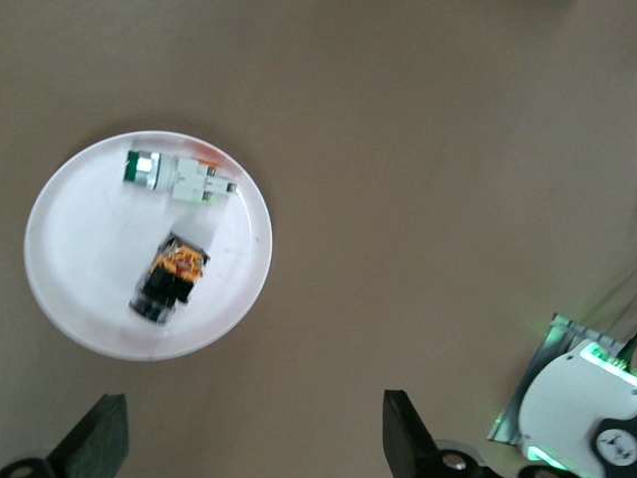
**Is the plate more than 0.09 metres in width?
(A) Yes (B) No**
(A) Yes

**The plate is how far from the camera?
(A) 0.632 metres (B) 1.198 metres (C) 0.176 metres (D) 0.333 metres**
(D) 0.333 metres

